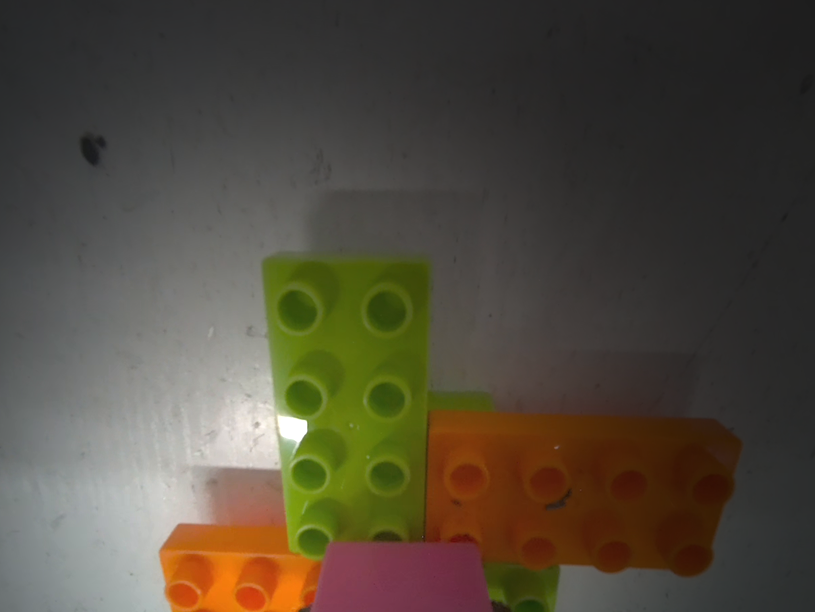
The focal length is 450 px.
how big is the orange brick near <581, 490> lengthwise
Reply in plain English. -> Approximately 62 millimetres.
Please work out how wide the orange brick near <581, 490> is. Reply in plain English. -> Something like 32 millimetres.
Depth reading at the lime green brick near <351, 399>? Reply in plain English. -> That's 95 millimetres.
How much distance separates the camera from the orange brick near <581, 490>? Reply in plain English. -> It's 99 millimetres away.
